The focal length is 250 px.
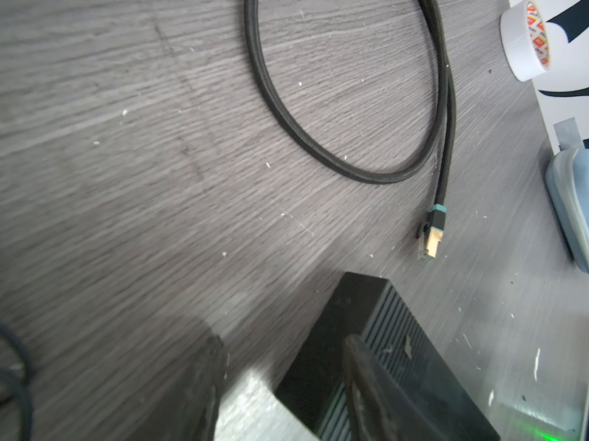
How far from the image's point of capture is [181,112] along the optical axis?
3.85 inches

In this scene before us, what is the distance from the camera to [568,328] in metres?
0.356

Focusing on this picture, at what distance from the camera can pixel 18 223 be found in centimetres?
6.9

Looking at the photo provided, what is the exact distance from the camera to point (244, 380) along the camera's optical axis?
10.5cm

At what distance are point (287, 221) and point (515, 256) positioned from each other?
28.8 cm

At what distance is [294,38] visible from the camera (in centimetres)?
13.4

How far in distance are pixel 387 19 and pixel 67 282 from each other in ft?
0.794

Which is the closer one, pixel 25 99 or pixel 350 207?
pixel 25 99

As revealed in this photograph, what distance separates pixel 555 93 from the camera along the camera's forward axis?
41.7cm

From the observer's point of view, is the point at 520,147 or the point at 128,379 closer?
the point at 128,379

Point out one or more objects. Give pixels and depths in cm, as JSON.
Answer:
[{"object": "white tape roll", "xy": [526, 41], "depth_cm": 31.0}]

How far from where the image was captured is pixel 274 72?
12.5 centimetres

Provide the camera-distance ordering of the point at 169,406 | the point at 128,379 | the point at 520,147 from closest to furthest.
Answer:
the point at 169,406 → the point at 128,379 → the point at 520,147

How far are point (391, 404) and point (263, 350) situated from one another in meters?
0.060

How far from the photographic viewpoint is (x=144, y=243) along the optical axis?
8.7 centimetres

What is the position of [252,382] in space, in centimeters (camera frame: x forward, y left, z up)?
(10.6, 1.8, -6.4)

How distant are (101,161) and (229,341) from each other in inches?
3.15

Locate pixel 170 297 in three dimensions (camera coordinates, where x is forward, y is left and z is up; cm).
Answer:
(9.1, 4.7, -2.7)
